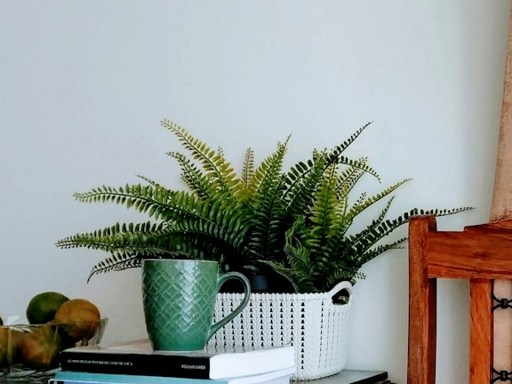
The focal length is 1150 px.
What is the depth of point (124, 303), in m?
1.67
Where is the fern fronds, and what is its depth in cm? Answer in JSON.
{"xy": [257, 216], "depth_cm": 137.3}
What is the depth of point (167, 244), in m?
1.36
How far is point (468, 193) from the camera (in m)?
1.47
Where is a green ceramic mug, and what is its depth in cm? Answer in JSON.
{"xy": [185, 302], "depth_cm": 120.5}
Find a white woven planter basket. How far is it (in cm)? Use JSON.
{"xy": [289, 327], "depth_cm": 135.0}
